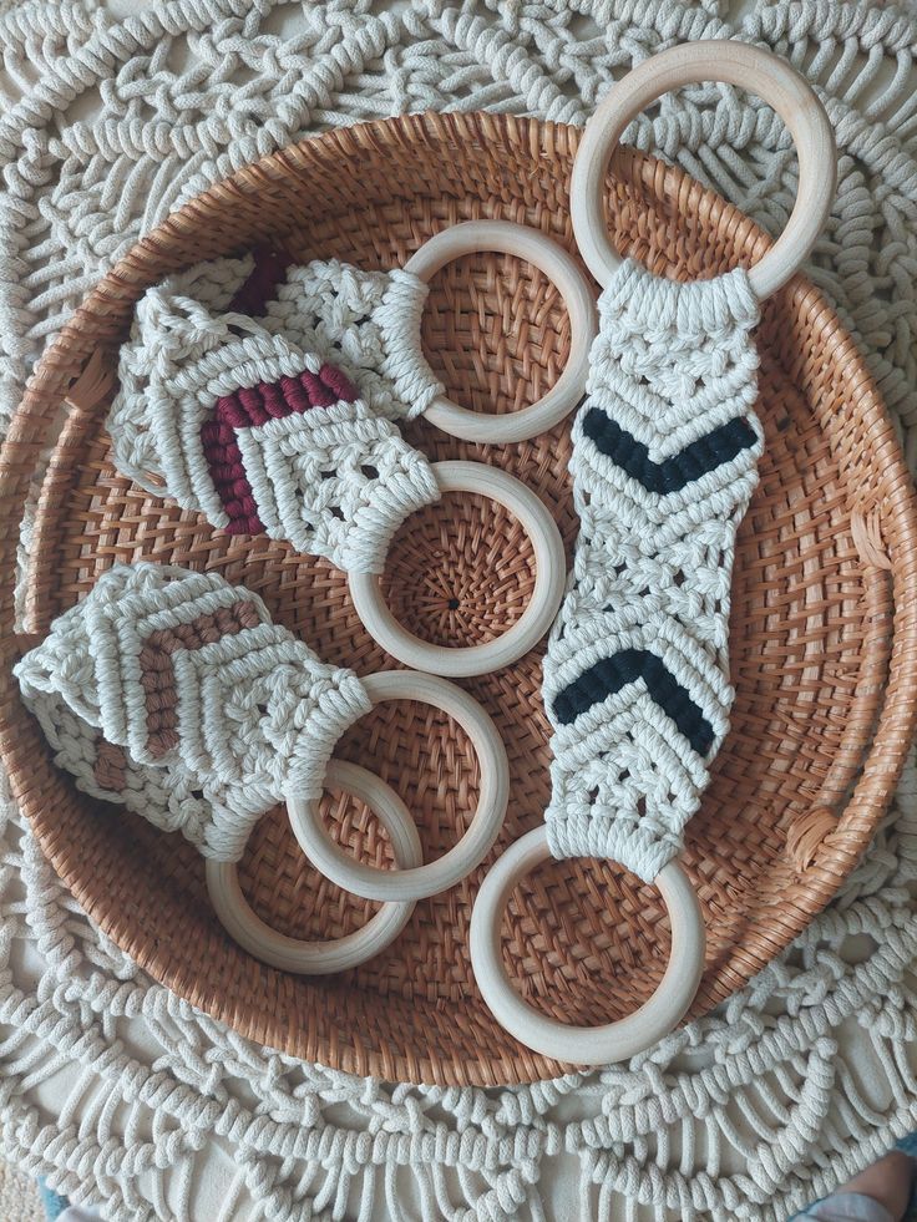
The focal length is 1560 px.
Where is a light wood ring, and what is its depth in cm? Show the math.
Position in the image: (740, 76)
Edges: (576, 156), (832, 141)
Apparent size = sqrt((832 - 576)**2 + (156 - 141)**2) = 256 px
Actual size ~ 7.0 cm
Depth = focal length * actual size / apparent size = 1560 * 7.0 / 256 = 42.7 cm
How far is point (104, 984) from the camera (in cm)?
50.7
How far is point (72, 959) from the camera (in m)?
0.507
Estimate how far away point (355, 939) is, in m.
0.489
